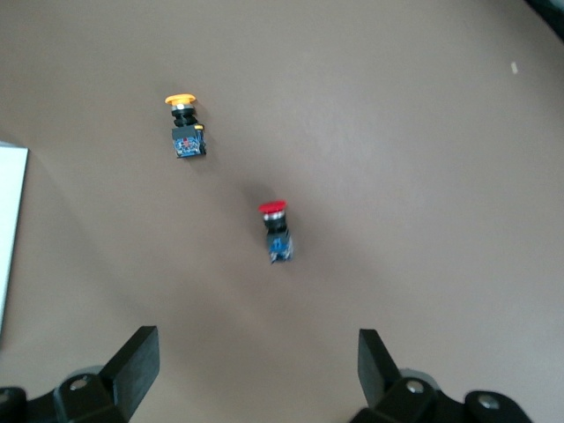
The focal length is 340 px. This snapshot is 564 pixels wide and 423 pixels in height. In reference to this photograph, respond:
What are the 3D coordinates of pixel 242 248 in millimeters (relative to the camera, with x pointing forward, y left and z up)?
(489, 59, -52)

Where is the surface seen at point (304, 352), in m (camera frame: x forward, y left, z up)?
(0.502, -0.030, -0.205)

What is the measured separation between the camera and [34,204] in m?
0.512

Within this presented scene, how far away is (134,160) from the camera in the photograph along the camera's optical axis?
487 millimetres

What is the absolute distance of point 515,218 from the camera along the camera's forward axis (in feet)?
1.472

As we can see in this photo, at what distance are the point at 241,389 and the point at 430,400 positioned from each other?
0.485 m

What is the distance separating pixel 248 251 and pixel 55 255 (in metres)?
0.303

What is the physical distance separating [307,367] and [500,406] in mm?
449

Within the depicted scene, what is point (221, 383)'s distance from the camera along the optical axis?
52.2 cm

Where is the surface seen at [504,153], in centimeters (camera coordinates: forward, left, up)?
(43.9, -28.6, 7.7)

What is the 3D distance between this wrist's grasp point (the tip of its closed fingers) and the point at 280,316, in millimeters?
346

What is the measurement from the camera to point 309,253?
18.93 inches

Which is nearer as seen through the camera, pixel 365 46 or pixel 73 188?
pixel 365 46

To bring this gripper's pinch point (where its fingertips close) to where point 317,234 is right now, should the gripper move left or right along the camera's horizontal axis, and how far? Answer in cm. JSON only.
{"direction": "right", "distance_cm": 5.7}

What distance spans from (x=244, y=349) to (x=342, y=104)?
1.243ft

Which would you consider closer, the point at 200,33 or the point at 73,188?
the point at 200,33

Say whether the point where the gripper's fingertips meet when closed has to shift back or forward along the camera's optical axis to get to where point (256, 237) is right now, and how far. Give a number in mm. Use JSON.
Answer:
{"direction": "forward", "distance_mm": 321}

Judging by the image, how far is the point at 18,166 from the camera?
0.489 metres

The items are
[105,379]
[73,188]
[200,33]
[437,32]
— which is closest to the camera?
[105,379]

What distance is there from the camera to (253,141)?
1.533 feet

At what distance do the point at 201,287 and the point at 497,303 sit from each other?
1.372 ft

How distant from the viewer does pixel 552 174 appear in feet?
1.434

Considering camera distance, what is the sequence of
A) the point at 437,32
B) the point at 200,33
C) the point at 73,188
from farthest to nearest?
the point at 73,188 > the point at 200,33 > the point at 437,32

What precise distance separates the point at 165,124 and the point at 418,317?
44.7cm

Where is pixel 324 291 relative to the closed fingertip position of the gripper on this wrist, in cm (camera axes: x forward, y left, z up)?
(32.2, -6.9, -5.2)

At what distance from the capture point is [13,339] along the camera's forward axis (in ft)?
1.796
